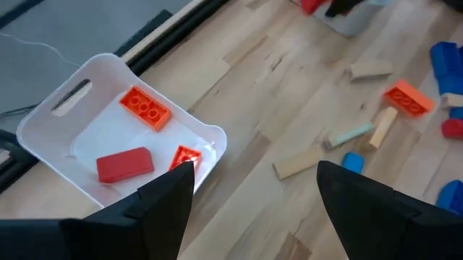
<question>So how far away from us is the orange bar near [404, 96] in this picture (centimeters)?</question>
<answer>37.7 cm</answer>
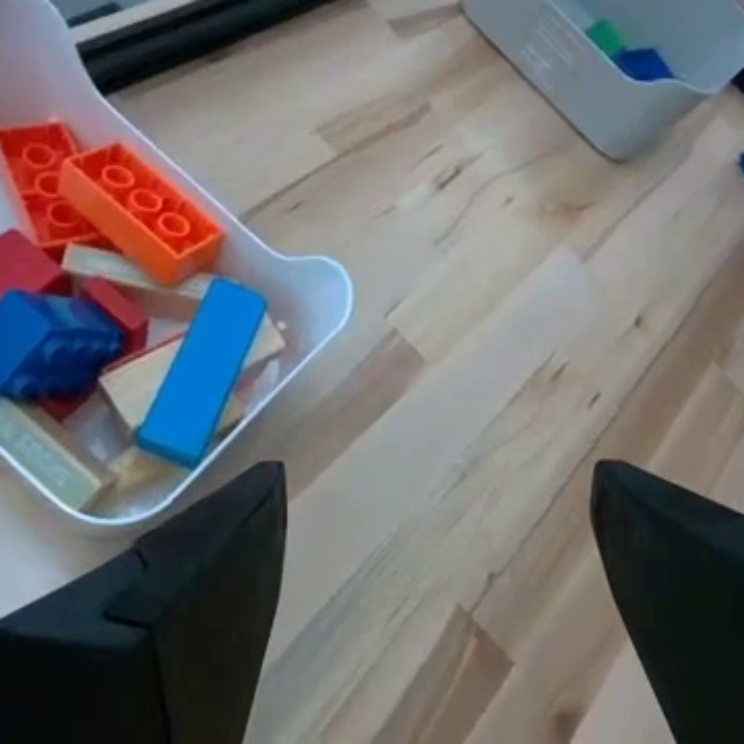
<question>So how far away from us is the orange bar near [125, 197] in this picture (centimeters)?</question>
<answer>29.0 cm</answer>
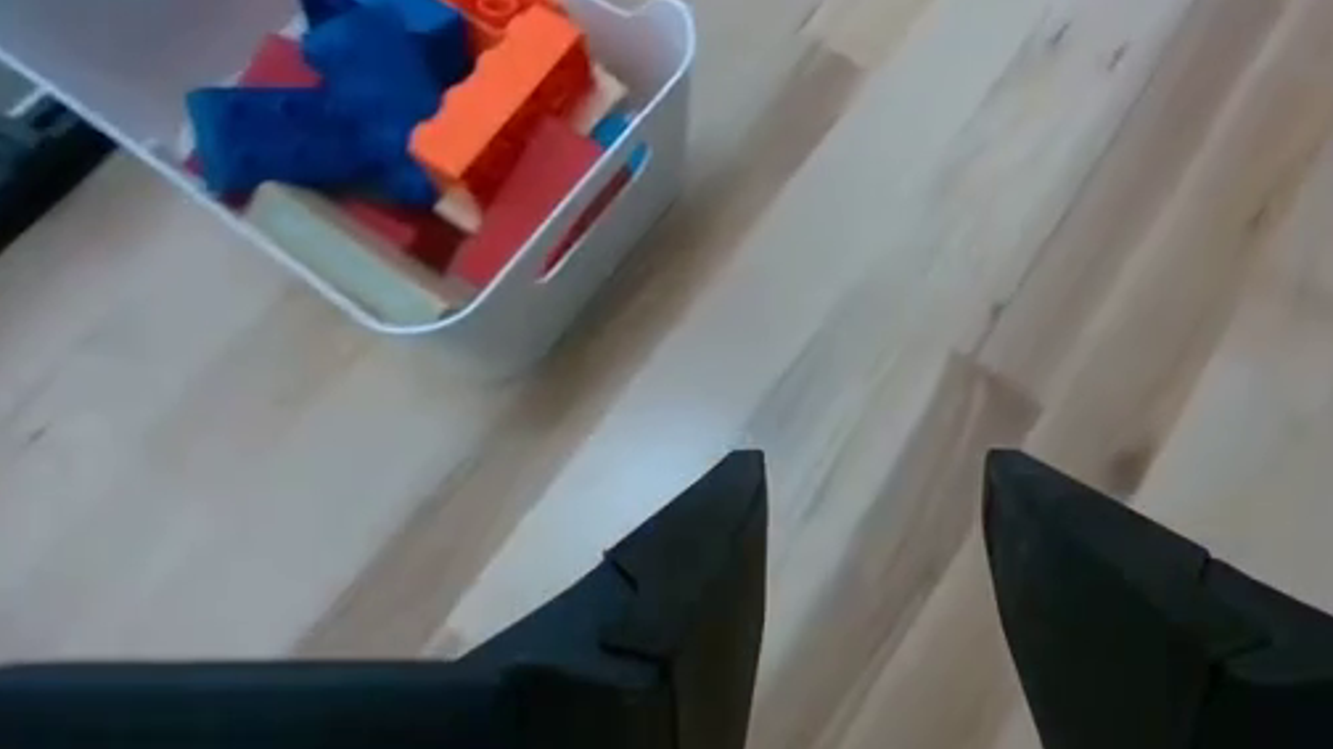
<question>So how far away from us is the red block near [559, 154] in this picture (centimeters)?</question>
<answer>27.4 cm</answer>
